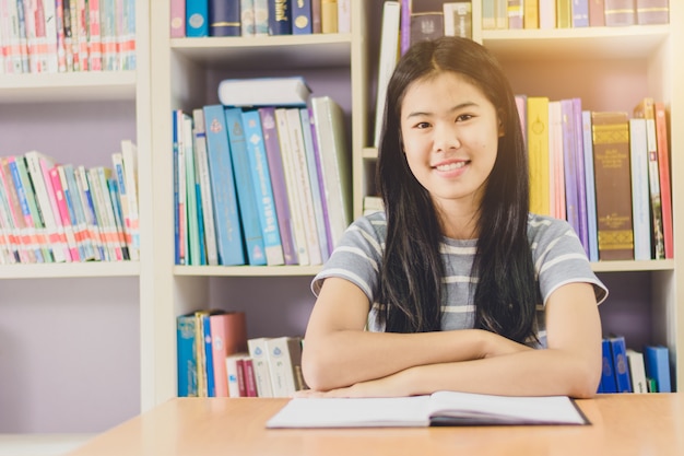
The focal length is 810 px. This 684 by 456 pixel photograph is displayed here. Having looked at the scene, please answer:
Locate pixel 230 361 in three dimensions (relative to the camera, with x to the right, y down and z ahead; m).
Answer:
(-0.25, 0.30, 1.84)

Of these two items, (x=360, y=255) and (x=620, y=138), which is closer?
(x=360, y=255)

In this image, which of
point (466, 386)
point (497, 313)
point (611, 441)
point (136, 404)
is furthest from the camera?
point (136, 404)

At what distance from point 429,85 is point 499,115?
0.15 metres

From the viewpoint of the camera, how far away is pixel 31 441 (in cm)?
201

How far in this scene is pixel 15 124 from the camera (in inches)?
86.9

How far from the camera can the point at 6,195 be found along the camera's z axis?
1924mm

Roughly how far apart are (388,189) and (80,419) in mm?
1159

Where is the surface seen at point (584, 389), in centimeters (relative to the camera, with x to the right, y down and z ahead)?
(32, 22, 108)

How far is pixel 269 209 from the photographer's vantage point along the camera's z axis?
1.83 metres

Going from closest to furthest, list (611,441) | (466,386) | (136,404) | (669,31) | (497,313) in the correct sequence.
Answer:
(611,441), (466,386), (497,313), (669,31), (136,404)

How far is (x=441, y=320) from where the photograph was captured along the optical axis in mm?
1490

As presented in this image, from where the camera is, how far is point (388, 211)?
156 cm

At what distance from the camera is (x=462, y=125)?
1.46 metres

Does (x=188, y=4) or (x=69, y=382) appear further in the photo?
(x=69, y=382)

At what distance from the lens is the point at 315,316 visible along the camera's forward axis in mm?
1310

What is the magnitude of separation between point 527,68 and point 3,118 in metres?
1.40

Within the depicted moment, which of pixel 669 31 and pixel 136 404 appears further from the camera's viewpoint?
pixel 136 404

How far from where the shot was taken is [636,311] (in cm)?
202

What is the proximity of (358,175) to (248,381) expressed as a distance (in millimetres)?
525

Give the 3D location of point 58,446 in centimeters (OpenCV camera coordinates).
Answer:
(-68, 52, 194)

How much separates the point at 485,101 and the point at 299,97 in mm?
499

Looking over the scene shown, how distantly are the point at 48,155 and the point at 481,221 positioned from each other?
4.03ft
